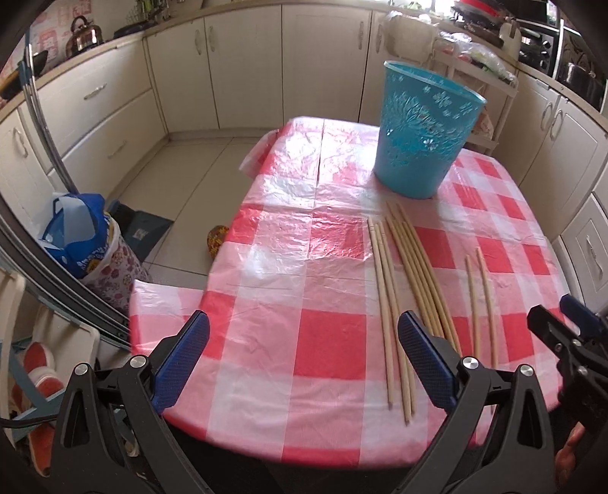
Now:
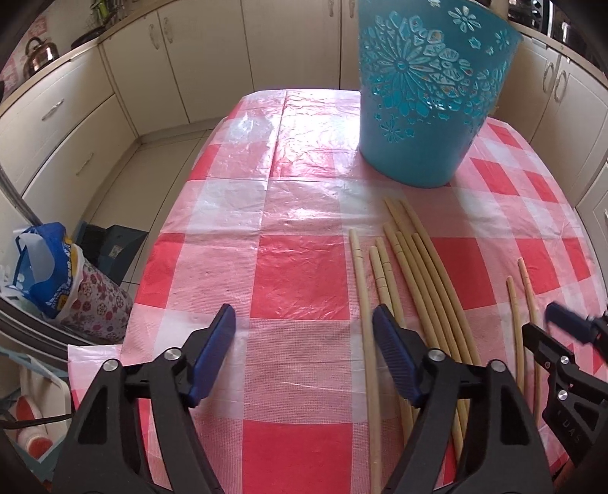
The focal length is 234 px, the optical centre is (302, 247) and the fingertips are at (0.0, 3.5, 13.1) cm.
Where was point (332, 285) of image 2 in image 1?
[355, 242]
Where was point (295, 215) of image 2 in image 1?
[333, 204]
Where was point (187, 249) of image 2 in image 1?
[266, 214]
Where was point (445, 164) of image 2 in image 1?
[428, 185]
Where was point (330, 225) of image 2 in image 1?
[354, 212]
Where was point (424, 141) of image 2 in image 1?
[414, 169]
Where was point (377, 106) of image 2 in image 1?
[388, 145]
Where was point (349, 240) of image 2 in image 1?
[366, 221]
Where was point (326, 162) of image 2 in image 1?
[352, 175]
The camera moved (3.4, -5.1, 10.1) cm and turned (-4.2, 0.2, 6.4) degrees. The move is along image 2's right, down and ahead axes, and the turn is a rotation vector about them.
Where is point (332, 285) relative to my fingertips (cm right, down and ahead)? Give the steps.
In image 1: (355, 242)
Lens distortion: small
Corrected for the turn = (355, 242) rotated by (4.2, -0.2, -6.4) degrees = (353, 219)
Parallax in y = 219 - 285 = -66 px
Pixels from centre = 219 - 247 = -28 px
Depth = (focal length · move down - pixels from centre · move ahead) / parallax = (234 · (-5.1) - (-28) · 10.1) / (-66) = (-1193.4 - (-282.8)) / (-66) = -910.6 / (-66) = 13.8 cm
Right of the camera = (x - centre x) · depth / focal length = (332 - 302) · 13.8 / 234 = 1.8 cm
Down from the camera = (y - centre y) · depth / focal length = (285 - 247) · 13.8 / 234 = 2.2 cm
From the fingertips = (right, down, depth) - fingertips = (1.8, 2.2, 13.8) - (0.0, 3.5, 13.1) = (1.8, -1.3, 0.7) cm
Would the fingertips close on that exact spot? maybe
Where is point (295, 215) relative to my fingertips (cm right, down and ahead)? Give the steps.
In image 1: (333, 204)
Lens distortion: small
Corrected for the turn = (333, 204) rotated by (4.2, -0.2, -6.4) degrees = (327, 183)
Parallax in x = 327 - 295 = 32 px
Pixels from centre = 327 - 302 = 25 px
Depth = (focal length · move right - pixels from centre · move ahead) / parallax = (234 · 3.4 - 25 · 10.1) / 32 = (795.6 - 252.5) / 32 = 543.1 / 32 = 17.0 cm
Right of the camera = (x - centre x) · depth / focal length = (295 - 302) · 17.0 / 234 = -0.5 cm
Down from the camera = (y - centre y) · depth / focal length = (215 - 247) · 17.0 / 234 = -2.3 cm
From the fingertips = (right, down, depth) - fingertips = (-0.5, -2.3, 17.0) - (0.0, 3.5, 13.1) = (-0.5, -5.8, 3.9) cm
Would the fingertips close on that exact spot? no
